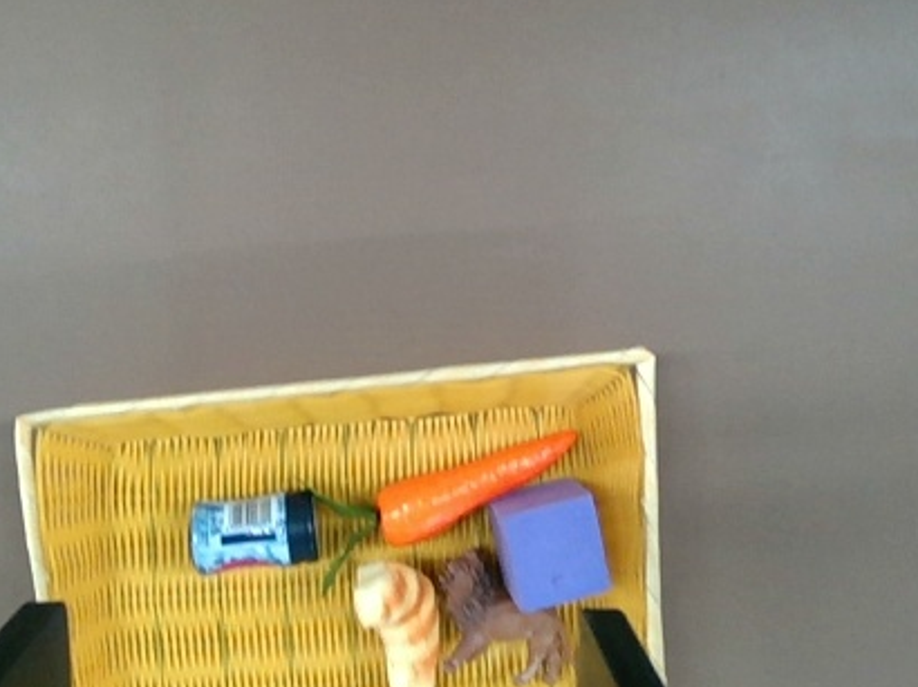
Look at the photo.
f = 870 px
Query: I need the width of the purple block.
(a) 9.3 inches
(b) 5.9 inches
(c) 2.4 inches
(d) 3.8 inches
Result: c
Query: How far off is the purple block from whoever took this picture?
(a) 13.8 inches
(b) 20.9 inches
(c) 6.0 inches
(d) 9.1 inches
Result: b
